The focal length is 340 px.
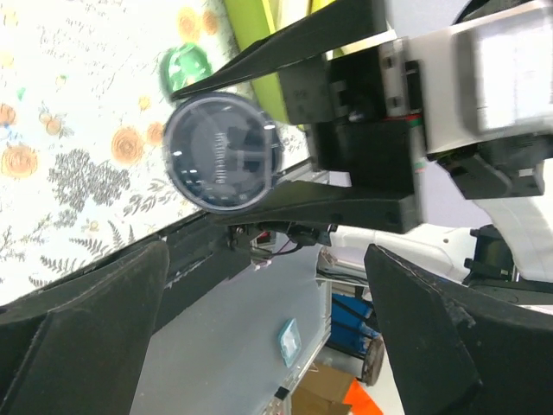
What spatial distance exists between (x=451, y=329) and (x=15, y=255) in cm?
33.8

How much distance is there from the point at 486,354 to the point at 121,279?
0.098 metres

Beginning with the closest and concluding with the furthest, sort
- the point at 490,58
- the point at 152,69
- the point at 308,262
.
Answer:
the point at 490,58 < the point at 152,69 < the point at 308,262

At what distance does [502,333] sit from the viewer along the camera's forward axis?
0.061 metres

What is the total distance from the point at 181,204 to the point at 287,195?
0.849 feet

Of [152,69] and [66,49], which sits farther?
[152,69]

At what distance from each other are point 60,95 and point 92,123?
36mm

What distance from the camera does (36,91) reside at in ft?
0.936

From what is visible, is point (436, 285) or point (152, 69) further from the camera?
point (152, 69)

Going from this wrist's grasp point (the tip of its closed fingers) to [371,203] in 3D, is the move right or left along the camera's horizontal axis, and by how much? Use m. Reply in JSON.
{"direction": "right", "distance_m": 0.057}

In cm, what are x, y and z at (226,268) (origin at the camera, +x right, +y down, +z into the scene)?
(-7.0, 9.4, 55.4)

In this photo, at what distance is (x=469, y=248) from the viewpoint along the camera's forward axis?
448mm

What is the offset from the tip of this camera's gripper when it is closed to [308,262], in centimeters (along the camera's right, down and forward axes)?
(9.5, 10.9, 68.4)

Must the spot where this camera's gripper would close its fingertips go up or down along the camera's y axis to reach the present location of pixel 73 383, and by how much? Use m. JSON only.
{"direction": "down", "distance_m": 0.024}

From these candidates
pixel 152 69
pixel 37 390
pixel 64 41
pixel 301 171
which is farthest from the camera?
pixel 301 171

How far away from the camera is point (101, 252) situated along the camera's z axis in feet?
1.178

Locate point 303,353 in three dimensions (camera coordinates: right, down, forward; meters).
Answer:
(0.091, 0.381, 0.903)

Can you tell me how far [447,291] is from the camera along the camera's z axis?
91 millimetres

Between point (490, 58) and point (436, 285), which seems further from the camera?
point (490, 58)

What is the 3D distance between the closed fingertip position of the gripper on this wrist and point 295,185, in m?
0.097

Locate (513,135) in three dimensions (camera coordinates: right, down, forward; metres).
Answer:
(0.092, -0.028, 0.126)

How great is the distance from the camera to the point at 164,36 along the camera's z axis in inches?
15.19

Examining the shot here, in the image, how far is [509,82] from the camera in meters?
0.118

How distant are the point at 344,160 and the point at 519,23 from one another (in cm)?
11.8

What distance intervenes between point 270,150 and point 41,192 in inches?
9.06

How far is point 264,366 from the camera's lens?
72.3 cm

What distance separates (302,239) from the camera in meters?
0.534
